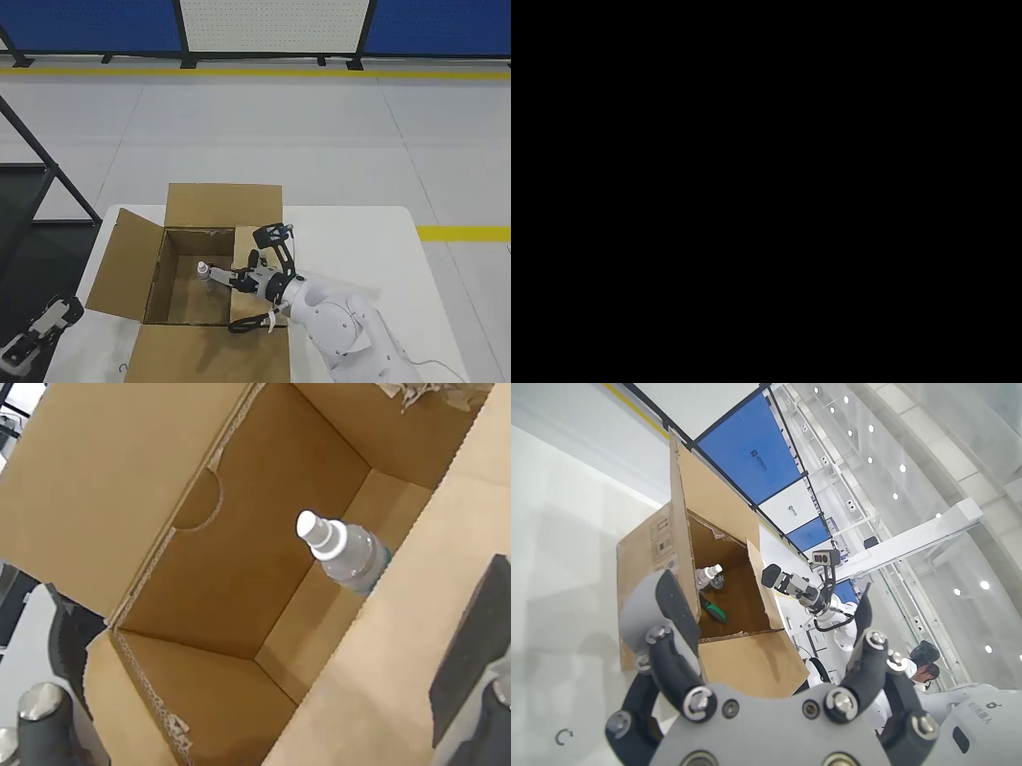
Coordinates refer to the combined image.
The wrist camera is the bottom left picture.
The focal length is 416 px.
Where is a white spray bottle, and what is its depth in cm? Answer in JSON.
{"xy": [340, 552], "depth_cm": 23.8}
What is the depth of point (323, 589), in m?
0.373
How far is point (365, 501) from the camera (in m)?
0.369
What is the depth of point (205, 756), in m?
0.228
